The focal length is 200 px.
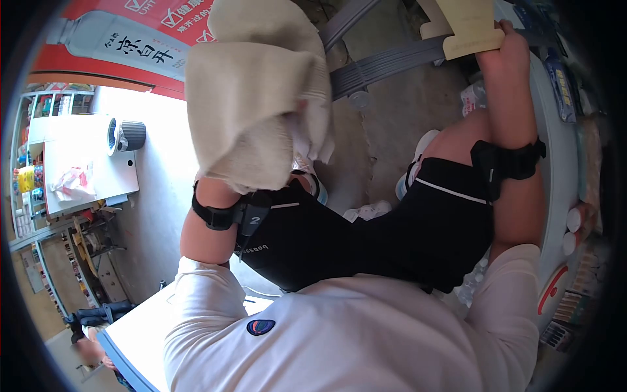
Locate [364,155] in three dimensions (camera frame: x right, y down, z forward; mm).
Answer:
(203, -137, 727)

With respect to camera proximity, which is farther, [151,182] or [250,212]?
[151,182]

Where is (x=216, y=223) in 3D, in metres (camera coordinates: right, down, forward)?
(-0.120, 0.039, 0.235)

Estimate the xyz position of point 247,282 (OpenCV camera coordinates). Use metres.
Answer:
(-0.327, 0.465, 0.927)

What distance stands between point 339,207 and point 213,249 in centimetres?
56.1

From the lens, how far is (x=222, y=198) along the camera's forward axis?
221mm

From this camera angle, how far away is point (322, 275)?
0.352 meters

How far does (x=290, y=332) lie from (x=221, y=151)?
19.6cm

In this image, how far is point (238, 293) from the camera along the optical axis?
0.299m

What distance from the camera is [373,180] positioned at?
28.62 inches

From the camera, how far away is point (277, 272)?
1.201 ft

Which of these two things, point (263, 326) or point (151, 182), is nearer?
point (263, 326)

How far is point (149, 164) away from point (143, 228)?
0.422m

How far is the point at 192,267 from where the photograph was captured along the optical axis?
25.9cm

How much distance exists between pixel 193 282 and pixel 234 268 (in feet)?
2.611

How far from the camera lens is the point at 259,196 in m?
0.261

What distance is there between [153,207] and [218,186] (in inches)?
45.48

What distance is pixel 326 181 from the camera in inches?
29.98

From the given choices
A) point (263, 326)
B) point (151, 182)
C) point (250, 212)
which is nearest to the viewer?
point (263, 326)

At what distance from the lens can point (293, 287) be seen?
0.381m

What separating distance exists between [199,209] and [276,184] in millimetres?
116

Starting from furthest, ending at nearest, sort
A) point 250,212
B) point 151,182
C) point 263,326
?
1. point 151,182
2. point 250,212
3. point 263,326
